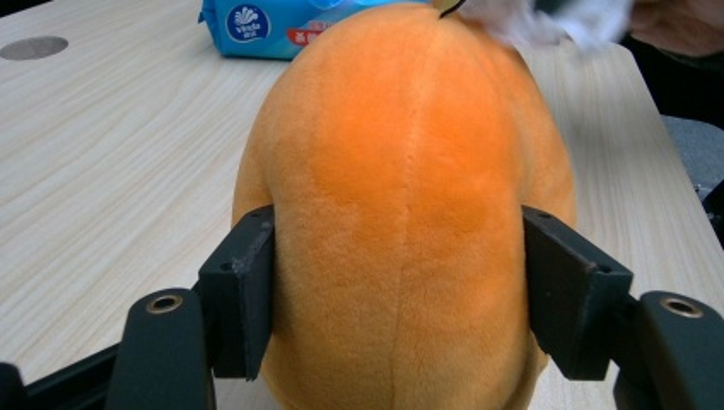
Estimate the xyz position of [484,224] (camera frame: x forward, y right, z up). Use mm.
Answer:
(69, 23, -4)

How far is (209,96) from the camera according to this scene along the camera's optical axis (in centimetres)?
27.8

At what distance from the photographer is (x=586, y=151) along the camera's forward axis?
0.25 meters

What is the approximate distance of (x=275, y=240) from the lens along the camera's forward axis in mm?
80

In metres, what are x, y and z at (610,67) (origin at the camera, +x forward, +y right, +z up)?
(0.349, 0.236, 0.131)

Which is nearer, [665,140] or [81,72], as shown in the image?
[665,140]

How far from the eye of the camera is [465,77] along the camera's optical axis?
79mm

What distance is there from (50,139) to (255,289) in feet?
0.82

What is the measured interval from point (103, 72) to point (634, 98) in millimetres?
439

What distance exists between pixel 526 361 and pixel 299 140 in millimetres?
66

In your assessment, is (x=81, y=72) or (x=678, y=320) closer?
(x=678, y=320)

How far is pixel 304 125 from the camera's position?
0.08m

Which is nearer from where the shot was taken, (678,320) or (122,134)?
(678,320)

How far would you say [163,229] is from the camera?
18.9 cm

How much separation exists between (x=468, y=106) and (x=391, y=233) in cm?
3.1

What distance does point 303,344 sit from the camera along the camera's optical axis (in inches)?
2.86

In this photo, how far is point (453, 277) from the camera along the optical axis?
0.07 meters

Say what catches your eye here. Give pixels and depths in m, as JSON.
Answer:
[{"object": "orange plush toy", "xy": [402, 212], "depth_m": 0.067}]
